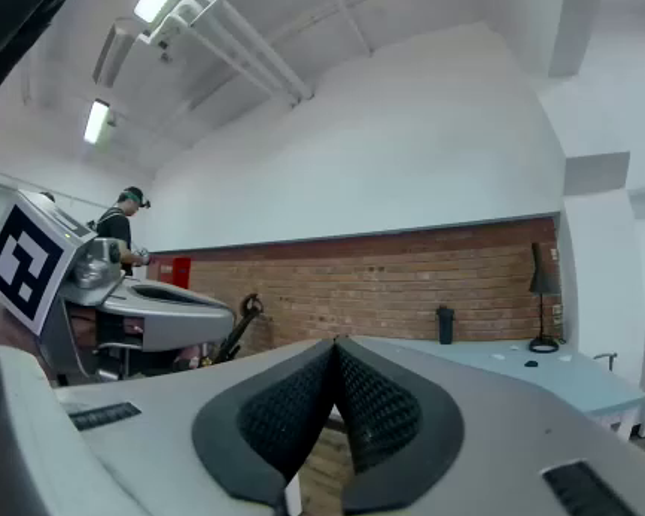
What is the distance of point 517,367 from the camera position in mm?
562

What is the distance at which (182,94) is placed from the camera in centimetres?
210.9

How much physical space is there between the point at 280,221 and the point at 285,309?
711 millimetres

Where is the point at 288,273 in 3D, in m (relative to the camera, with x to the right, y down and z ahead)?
(-0.279, 0.130, 1.848)

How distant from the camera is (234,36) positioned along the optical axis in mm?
1188

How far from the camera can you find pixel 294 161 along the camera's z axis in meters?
1.716

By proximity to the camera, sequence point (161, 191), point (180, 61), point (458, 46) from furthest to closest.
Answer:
point (161, 191)
point (180, 61)
point (458, 46)

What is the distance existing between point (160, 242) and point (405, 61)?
3.997 m

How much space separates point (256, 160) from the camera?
199.2cm

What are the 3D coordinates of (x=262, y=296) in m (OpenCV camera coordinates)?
(-0.529, 0.342, 2.002)

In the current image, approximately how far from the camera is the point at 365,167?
1.357m

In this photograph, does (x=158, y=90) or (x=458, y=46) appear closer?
(x=458, y=46)

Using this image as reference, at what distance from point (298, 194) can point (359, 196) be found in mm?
516

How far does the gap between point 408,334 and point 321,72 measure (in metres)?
2.241

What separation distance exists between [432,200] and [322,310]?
1.059 metres

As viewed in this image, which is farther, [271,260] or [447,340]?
[271,260]

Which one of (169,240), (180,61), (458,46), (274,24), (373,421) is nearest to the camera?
(373,421)

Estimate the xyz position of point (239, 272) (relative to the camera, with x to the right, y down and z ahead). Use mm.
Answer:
(-829, 151, 2211)

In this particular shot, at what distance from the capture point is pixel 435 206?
43.95 inches

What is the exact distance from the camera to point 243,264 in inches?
85.68

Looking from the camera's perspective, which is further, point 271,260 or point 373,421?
point 271,260

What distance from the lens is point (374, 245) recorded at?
1.447 m

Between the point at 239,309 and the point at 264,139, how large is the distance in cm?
167.2
